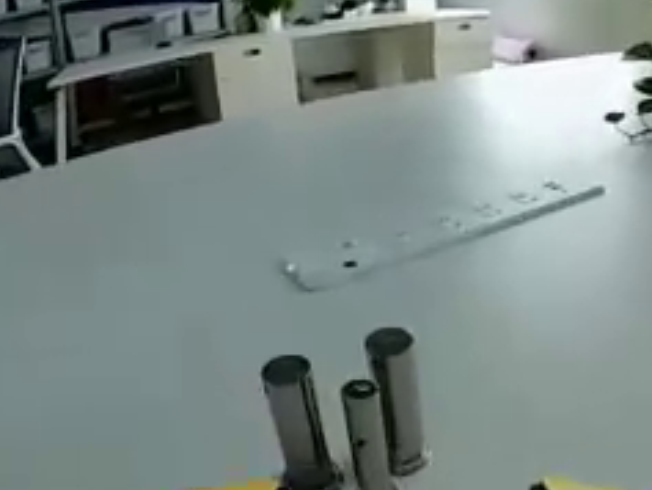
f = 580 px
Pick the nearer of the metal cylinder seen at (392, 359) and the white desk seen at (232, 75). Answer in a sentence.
Of the metal cylinder seen at (392, 359) and the white desk seen at (232, 75), the camera is closer to the metal cylinder.
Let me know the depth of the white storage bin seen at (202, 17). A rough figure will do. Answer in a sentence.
The range from the camera to the white storage bin seen at (202, 17) is 480 cm.
